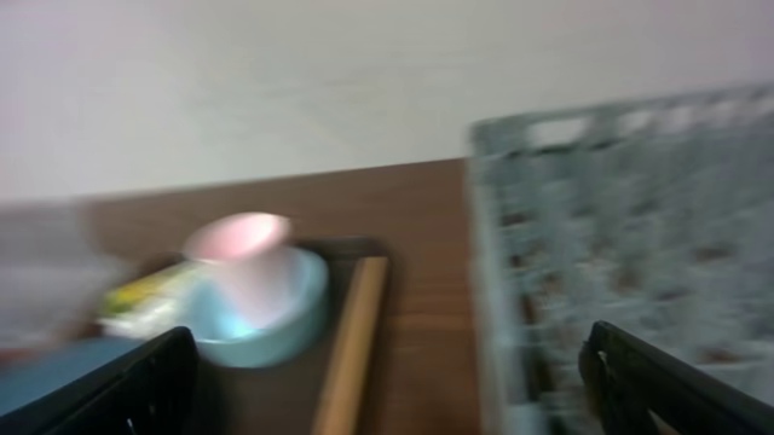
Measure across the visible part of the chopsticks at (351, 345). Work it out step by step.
True size ≈ 3.2 cm
Edge pixels: (334, 342), (371, 350)
Apparent size = √((371 − 334)² + (350 − 342)²) = 38 px
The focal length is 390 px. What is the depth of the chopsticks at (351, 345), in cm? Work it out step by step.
Distance = focal length × true size ÷ apparent size = 390 × 3.2 ÷ 38 = 32.8 cm
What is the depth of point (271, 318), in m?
0.327
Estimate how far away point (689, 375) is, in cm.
6.7
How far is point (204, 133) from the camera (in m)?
0.649
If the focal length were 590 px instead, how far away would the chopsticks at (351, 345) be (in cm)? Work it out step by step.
Distance = focal length × true size ÷ apparent size = 590 × 3.2 ÷ 38 = 49.7 cm
